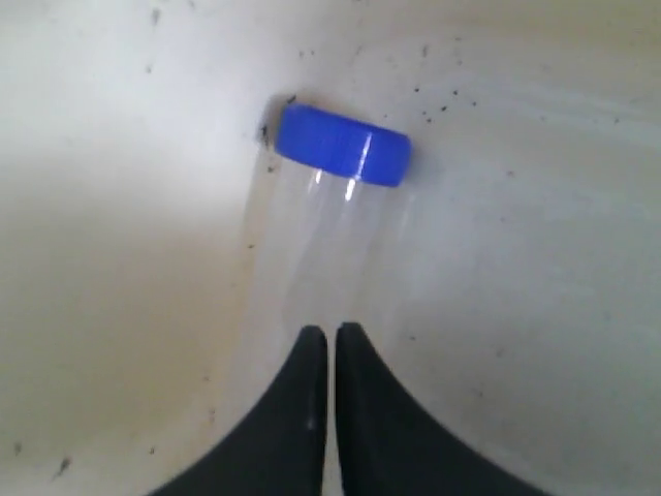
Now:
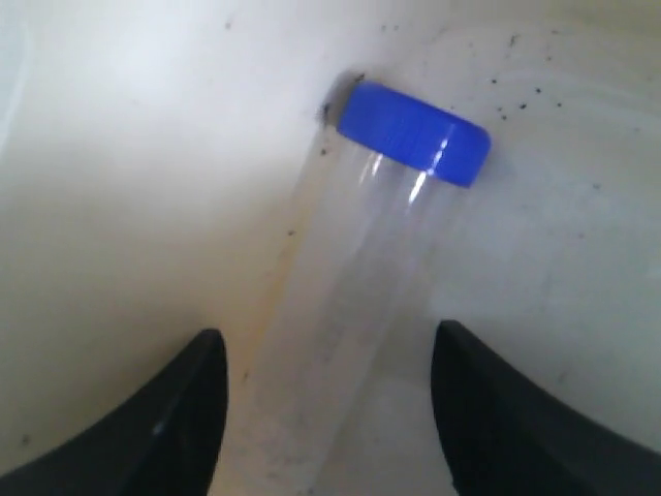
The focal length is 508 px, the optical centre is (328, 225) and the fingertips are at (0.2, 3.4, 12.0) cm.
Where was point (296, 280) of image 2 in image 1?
[255, 289]
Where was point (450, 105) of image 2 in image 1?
[383, 114]
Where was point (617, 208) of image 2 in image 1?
[529, 190]
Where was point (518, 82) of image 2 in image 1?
[437, 87]
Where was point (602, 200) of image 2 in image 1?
[517, 185]
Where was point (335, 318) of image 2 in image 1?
[293, 319]
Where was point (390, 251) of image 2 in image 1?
[334, 253]
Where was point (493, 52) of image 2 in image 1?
[410, 63]
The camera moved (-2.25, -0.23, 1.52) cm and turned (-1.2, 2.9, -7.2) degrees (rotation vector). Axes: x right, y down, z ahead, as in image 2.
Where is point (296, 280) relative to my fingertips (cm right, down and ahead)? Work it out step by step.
Match in image 1: (255, 289)
Lens distortion: small
With the camera's turn undone = (255, 289) rotated by (1.2, -2.9, 7.2) degrees = (222, 267)
Disparity in x = 222 - 296 = -74 px
Pixels from centre = 222 - 328 = -106 px
Depth = (focal length × move right - pixels from centre × move ahead) / disparity = (508 × (-2.25) - (-106) × 1.52) / (-74) = (-1143 - (-161.12)) / (-74) = -981.88 / (-74) = 13.3 cm
Right of the camera = (x - centre x) × depth / focal length = (296 - 328) × 13.3 / 508 = -0.8 cm
Down from the camera = (y - centre y) × depth / focal length = (280 - 225) × 13.3 / 508 = 1.4 cm
From the fingertips = (right, down, depth) - fingertips = (-0.8, 1.4, 13.3) - (0.2, 3.4, 12.0) = (-1.0, -2.0, 1.3) cm
Between the fingers? no
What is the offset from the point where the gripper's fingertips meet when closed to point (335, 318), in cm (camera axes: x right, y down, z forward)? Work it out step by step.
Match in image 1: (293, 319)
Lens distortion: small
With the camera's turn undone = (293, 319) rotated by (1.2, -2.9, 7.2) degrees = (256, 302)
Disparity in x = 256 - 335 = -79 px
Pixels from centre = 256 - 328 = -72 px
Depth = (focal length × move right - pixels from centre × move ahead) / disparity = (508 × (-2.25) - (-72) × 1.52) / (-79) = (-1143 - (-109.44)) / (-79) = -1033.56 / (-79) = 13.1 cm
Right of the camera = (x - centre x) × depth / focal length = (335 - 328) × 13.1 / 508 = 0.2 cm
Down from the camera = (y - centre y) × depth / focal length = (318 - 225) × 13.1 / 508 = 2.4 cm
From the fingertips = (right, down, depth) - fingertips = (0.2, 2.4, 13.1) - (0.2, 3.4, 12.0) = (0.0, -1.0, 1.1) cm
Between the fingers? maybe
